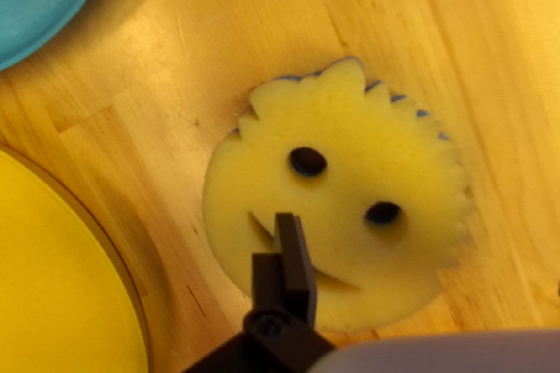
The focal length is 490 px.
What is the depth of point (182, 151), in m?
0.228
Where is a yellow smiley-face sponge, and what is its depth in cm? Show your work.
Position in the image: (347, 195)
Edges: (233, 132), (444, 267)
Apparent span = √((444 - 233)² + (267 - 132)²) = 250 px
Actual span ≈ 9.5 cm
Distance = focal length × actual span / apparent span = 490 × 9.5 / 250 = 18.6 cm
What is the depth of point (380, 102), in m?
0.168
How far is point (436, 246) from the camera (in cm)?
18.1
